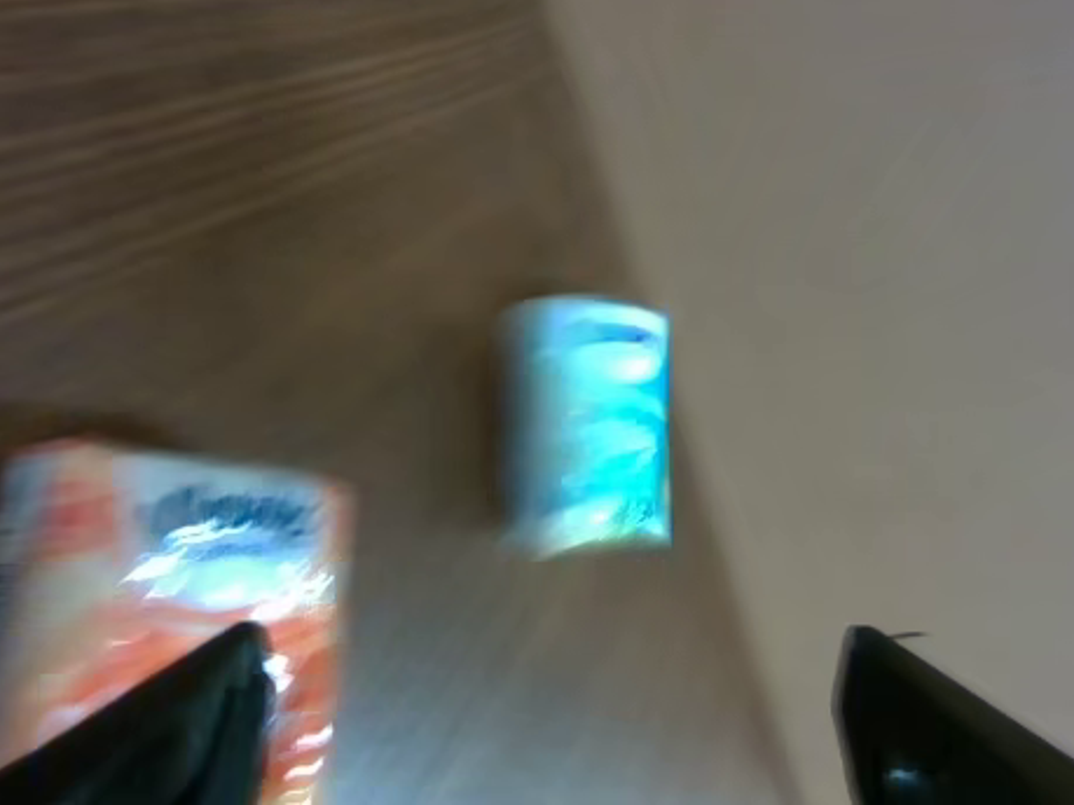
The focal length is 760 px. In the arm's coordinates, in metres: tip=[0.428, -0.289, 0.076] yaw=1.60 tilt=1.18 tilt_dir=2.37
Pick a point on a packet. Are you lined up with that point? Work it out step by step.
Packet: pixel (148, 548)
Spot straight below the gripper: (144, 635)
Gap right in the picture ~ -0.013 m
Gap up in the picture ~ 0.014 m
Picture right, in the arm's axes = (cos(yaw), sin(yaw)) = (cos(1.60), sin(1.60)) = (-0.029, 1.000)
Picture up, in the arm's axes = (-sin(yaw), cos(yaw)) = (-1.000, -0.029)
Move = gap right * picture right + gap up * picture up = -0.013 * (-0.029, 1.000) + 0.014 * (-1.000, -0.029) = (-0.014, -0.013) m
New position = tip + move = (0.428, -0.289) + (-0.014, -0.013) = (0.414, -0.302) m
Distance to move = sqrt((-0.014)**2 + (-0.013)**2) = 0.019 m
Lined up (within 0.02 m)? 0.019 < 0.02, so yes
